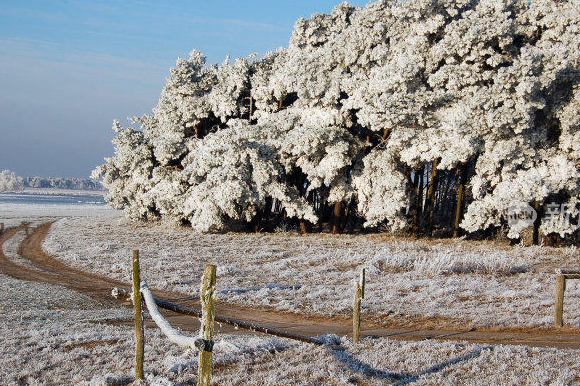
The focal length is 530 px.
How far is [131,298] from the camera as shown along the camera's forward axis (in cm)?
950

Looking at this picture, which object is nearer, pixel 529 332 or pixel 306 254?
pixel 529 332

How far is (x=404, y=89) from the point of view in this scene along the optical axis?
3091 centimetres

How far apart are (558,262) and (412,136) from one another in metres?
11.2

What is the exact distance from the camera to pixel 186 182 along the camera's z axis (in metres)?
41.7

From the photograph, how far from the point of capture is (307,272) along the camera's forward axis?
22.3 m

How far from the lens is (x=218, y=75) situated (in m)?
44.0

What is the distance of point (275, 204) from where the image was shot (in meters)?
48.0

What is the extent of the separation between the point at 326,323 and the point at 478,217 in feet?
58.5

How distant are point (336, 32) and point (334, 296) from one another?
26624 mm

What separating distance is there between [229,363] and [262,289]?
867 centimetres

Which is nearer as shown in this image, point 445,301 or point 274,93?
point 445,301

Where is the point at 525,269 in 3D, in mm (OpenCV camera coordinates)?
(10353, 3356, 22584)

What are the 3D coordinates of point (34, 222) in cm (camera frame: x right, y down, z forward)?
(-2567, 303, 5559)

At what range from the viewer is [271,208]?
147 feet

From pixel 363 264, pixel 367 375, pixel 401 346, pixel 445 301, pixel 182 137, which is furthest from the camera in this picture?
pixel 182 137

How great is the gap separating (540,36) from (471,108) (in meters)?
8.83

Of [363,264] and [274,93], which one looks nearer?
[363,264]

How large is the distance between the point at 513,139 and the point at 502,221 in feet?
20.5

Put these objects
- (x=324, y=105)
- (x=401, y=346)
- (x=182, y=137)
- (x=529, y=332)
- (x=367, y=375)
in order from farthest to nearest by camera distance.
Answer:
(x=182, y=137) → (x=324, y=105) → (x=529, y=332) → (x=401, y=346) → (x=367, y=375)

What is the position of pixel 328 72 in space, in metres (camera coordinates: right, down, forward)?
(2.62, -8.10, 36.05)

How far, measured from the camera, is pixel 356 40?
3493 cm

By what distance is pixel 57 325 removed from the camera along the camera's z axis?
43.3 feet
